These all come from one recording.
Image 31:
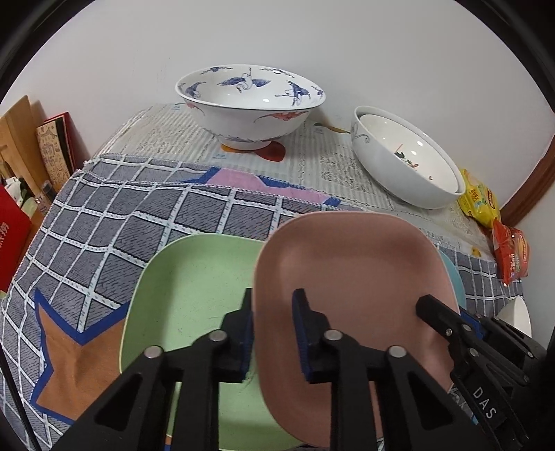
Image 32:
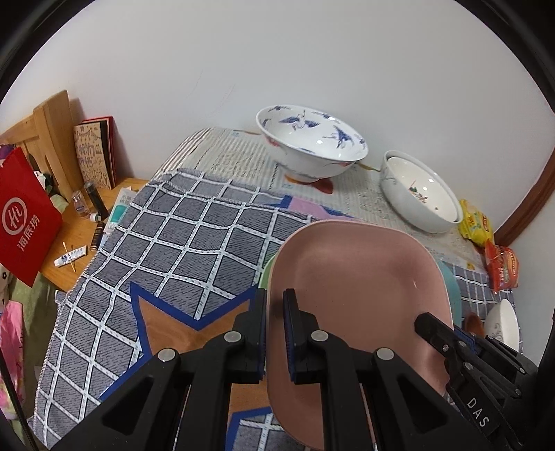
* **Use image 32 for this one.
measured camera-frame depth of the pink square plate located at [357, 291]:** 0.148 m.
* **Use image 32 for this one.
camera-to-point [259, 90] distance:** 0.335 m.
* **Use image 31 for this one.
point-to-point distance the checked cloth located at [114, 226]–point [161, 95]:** 0.299 m.
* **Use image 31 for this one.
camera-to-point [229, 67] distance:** 0.235 m.
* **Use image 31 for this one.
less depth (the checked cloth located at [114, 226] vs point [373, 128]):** The checked cloth located at [114, 226].
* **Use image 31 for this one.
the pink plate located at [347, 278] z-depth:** 0.136 m.
